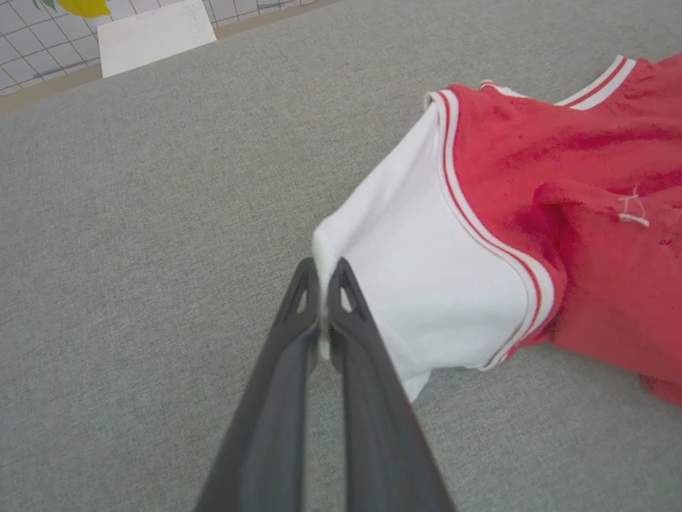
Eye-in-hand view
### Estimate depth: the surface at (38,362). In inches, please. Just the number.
7.4

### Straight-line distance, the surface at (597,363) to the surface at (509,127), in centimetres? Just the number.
14.5

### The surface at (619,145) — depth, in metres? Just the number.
0.226

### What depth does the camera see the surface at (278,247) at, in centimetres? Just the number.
21.4

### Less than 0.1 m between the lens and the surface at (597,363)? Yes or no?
no

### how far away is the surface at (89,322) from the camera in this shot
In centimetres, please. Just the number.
19.6

